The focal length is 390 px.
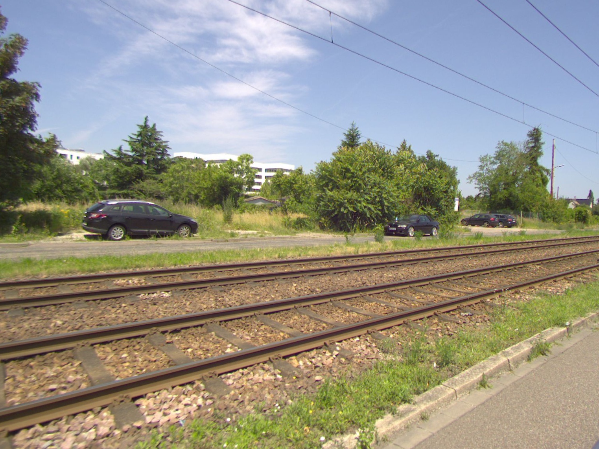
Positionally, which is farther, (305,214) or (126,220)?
(305,214)

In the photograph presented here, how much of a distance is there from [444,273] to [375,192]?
1511 centimetres

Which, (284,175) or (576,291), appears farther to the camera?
(284,175)

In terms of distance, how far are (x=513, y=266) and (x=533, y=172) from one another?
69.1 metres

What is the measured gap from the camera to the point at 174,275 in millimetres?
8297

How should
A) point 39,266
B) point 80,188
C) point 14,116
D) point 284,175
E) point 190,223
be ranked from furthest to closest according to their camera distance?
point 80,188, point 284,175, point 190,223, point 14,116, point 39,266

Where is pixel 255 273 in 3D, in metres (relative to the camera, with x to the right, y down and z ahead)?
(-0.87, 0.94, 7.88)

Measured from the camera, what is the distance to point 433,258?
1171cm

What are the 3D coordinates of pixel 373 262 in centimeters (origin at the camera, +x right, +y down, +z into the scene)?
(195, 96, 1011)

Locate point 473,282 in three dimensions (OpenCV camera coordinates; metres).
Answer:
(3.91, 1.24, 8.59)

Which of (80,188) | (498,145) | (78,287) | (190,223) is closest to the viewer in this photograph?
(78,287)

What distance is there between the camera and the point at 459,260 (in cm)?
1182

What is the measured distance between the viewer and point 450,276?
8.83 metres

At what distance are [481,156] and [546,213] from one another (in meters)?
28.4

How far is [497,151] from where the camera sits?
228 feet

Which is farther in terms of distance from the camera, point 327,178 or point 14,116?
point 327,178

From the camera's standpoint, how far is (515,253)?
1451cm

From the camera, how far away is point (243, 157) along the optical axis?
56122 millimetres

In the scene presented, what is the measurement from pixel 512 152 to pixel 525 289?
69.5 m

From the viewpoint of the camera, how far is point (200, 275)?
839 centimetres

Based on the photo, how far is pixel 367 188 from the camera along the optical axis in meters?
22.7

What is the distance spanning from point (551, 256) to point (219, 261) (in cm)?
1077

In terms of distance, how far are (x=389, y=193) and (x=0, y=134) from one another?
18824mm
